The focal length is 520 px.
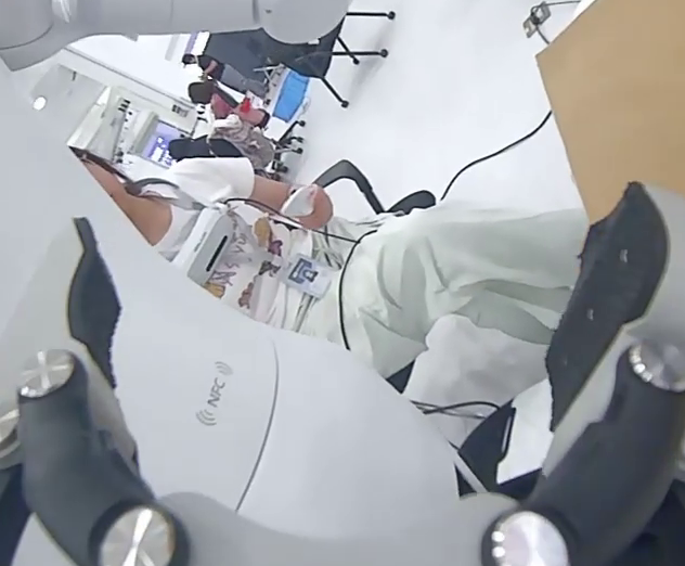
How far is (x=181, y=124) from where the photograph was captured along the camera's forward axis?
4.327 m

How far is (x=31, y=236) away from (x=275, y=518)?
0.657 feet

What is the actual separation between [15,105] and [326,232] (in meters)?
0.911

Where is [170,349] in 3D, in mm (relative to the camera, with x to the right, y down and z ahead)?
(-99, 37, 300)

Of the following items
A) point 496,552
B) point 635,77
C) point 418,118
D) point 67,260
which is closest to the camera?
point 496,552

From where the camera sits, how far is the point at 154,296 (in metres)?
0.314

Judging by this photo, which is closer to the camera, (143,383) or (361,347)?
(143,383)

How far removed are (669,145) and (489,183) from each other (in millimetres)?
1653

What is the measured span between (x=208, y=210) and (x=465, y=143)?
1318 millimetres

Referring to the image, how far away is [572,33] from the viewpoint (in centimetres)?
31.4

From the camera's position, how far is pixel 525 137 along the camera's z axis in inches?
66.68

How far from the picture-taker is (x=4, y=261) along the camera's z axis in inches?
9.64

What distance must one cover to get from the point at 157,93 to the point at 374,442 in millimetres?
4478

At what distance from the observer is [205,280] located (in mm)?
1073

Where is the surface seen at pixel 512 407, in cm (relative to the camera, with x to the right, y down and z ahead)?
(27.3, 20.6, 88.8)

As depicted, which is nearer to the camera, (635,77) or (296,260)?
(635,77)

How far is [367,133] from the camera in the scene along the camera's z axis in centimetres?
310.8

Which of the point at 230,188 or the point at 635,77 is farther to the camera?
the point at 230,188

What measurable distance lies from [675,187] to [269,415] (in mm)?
251

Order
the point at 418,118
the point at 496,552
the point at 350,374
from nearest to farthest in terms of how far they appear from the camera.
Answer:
the point at 496,552 → the point at 350,374 → the point at 418,118

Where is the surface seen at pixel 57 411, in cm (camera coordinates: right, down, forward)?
(-4.1, 1.8, 7.7)

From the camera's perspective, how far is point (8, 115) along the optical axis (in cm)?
26.4

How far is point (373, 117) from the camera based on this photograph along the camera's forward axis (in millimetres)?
3163
